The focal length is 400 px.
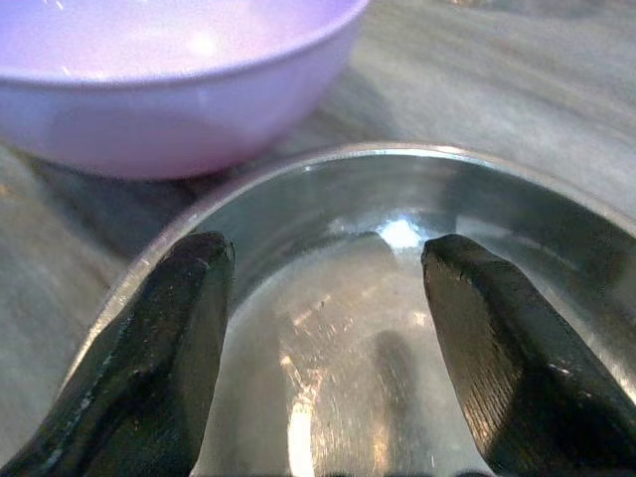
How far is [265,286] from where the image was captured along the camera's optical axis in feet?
0.433

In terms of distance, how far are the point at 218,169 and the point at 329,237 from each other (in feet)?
0.143

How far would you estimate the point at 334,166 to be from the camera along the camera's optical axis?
0.454 ft

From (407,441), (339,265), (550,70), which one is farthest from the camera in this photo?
(550,70)

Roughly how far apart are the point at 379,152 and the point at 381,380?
7.5 cm

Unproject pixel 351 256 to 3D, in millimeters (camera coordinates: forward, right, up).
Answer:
(138, 11, -9)

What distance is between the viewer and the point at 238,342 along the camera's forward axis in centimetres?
12.1

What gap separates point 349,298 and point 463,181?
6.1cm

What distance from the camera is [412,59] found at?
203mm

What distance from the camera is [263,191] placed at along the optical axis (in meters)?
0.126

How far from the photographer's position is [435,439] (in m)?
0.106

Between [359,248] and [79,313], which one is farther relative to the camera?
[359,248]

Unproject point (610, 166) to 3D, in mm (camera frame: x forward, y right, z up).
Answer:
(148, 108, 24)

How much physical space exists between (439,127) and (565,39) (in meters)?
0.128

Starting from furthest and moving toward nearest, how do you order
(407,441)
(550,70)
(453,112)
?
(550,70) → (453,112) → (407,441)

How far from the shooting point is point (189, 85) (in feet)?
0.308

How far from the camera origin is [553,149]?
0.507 ft

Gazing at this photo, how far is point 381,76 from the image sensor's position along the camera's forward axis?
18.9 cm

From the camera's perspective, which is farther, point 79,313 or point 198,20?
point 198,20

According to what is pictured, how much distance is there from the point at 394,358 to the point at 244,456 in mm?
48

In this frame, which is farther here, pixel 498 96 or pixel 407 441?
pixel 498 96

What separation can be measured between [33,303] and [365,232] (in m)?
0.105

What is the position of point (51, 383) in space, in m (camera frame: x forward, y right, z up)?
(0.103, -0.069, -0.039)
